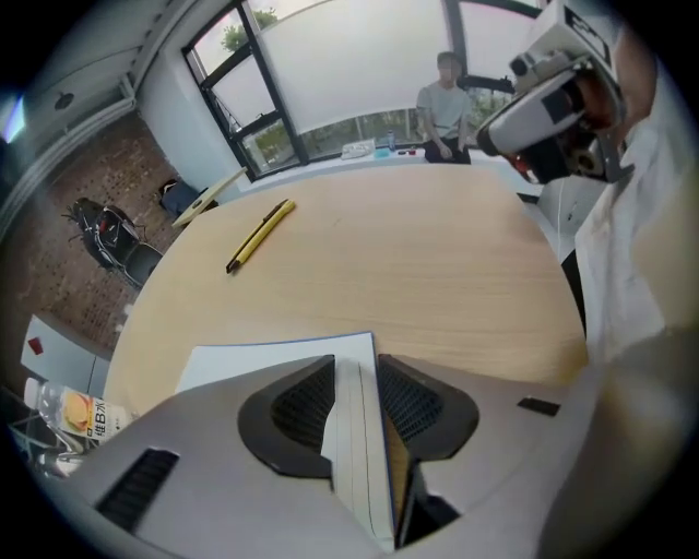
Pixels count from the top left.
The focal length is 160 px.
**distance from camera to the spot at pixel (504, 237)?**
About 139 mm.

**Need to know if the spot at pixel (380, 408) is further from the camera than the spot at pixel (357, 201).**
No.

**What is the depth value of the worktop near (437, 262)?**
About 142 mm.

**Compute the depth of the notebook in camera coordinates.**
About 125 mm.

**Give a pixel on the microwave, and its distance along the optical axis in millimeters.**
I don't see any microwave in this image.

